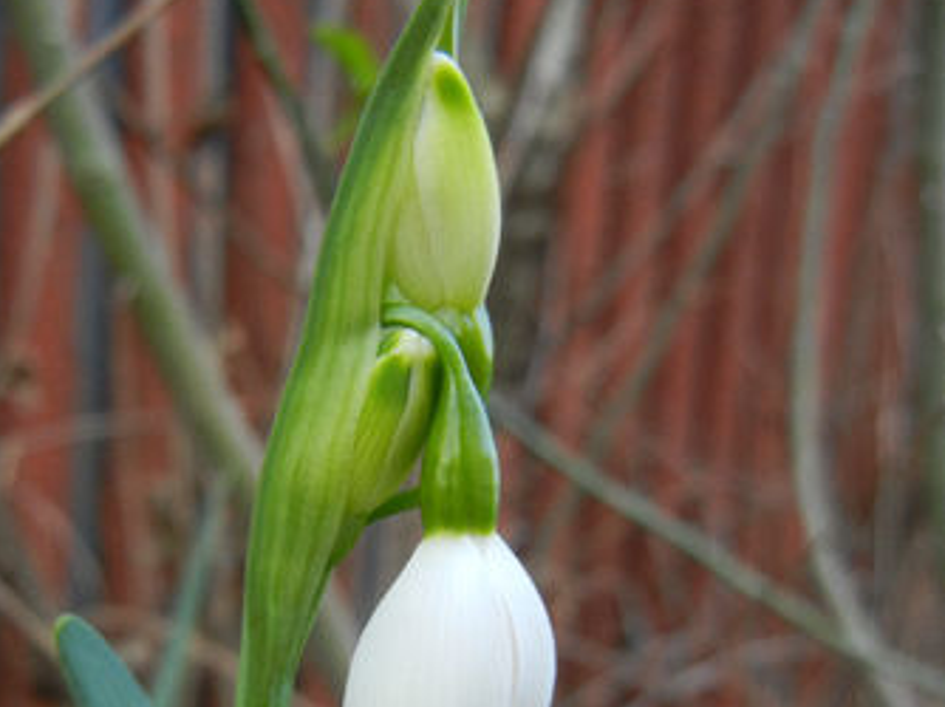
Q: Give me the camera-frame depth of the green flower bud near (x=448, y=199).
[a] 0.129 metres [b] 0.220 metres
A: [a]
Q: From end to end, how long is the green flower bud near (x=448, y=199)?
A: 0.015 metres
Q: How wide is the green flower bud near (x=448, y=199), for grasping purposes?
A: 0.006 metres
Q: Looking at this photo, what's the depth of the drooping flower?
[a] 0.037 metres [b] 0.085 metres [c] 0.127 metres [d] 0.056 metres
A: [c]
